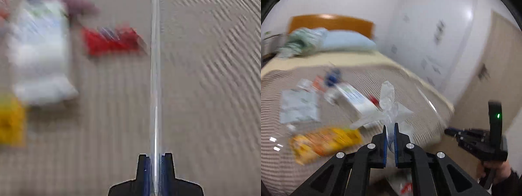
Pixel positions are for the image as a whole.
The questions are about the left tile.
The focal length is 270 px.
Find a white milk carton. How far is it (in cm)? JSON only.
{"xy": [40, 48], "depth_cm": 32.2}
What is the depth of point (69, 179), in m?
0.282
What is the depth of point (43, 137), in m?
0.312
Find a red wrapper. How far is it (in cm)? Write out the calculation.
Location: (111, 40)
Opposite edges: (85, 43), (139, 37)
Size in pixels = sqrt((139 - 85)^2 + (43 - 37)^2) = 54 px
Actual size ≈ 9.4 cm
Depth = focal length * actual size / size in pixels = 270 * 9.4 / 54 = 47.0 cm
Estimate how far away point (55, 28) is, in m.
0.356
